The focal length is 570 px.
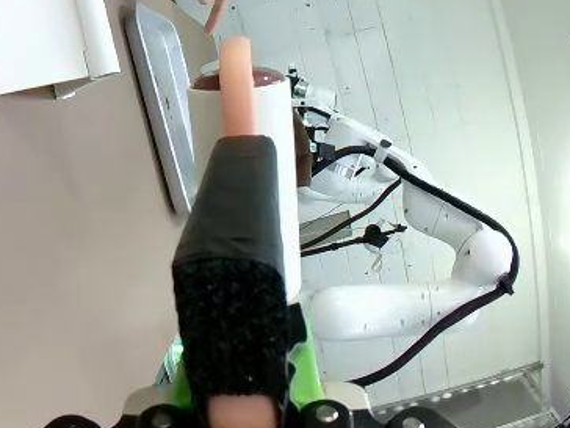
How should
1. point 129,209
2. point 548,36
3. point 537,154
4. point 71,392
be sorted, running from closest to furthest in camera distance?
point 71,392 → point 129,209 → point 548,36 → point 537,154

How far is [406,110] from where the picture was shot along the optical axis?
3896mm

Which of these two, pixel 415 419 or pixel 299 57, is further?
pixel 299 57

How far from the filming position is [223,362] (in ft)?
0.32

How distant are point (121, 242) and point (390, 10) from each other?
3.58 meters

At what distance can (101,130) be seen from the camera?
61.8cm

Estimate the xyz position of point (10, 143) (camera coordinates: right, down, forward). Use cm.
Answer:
(-21.5, -5.4, 40.8)

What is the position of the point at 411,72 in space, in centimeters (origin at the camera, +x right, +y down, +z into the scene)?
(89.8, -96.4, 384.0)

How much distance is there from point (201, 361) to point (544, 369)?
181.01 inches

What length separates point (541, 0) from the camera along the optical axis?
3001 mm

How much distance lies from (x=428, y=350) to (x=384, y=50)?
7.377 ft

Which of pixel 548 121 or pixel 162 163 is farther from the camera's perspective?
pixel 548 121

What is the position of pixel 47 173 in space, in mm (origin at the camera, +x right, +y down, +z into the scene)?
(-206, -34, 466)

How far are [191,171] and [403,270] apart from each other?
3254 millimetres

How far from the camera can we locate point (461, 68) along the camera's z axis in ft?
12.44

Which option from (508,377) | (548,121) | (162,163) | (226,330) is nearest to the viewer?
(226,330)

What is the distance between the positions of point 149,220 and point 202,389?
65.9 cm

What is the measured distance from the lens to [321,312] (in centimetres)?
105.2

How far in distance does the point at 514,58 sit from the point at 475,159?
75.6cm

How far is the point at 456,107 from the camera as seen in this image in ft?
12.65

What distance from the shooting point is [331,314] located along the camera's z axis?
1.04 m

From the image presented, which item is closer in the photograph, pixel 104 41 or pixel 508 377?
pixel 104 41

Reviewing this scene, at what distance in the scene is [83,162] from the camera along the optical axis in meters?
0.55
